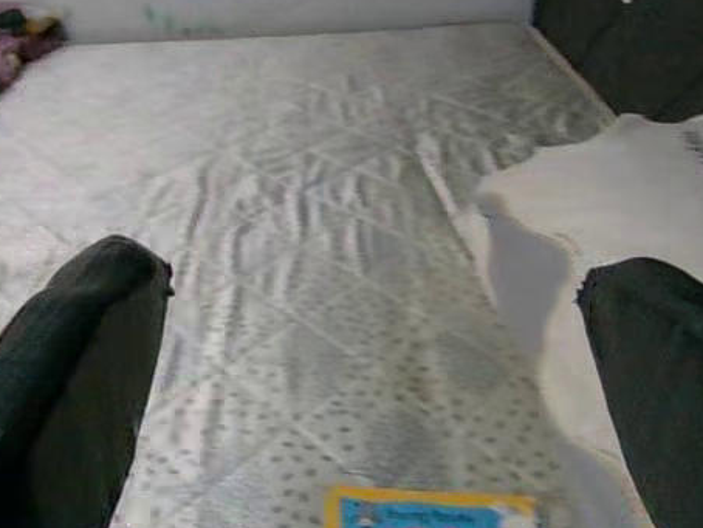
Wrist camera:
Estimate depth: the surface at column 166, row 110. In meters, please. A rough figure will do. 1.11m
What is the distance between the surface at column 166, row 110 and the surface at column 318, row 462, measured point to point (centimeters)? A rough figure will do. 78cm
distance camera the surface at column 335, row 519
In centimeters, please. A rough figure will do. 50cm
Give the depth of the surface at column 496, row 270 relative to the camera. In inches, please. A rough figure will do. 25in
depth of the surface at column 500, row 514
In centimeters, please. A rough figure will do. 51cm
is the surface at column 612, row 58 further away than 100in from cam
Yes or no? No
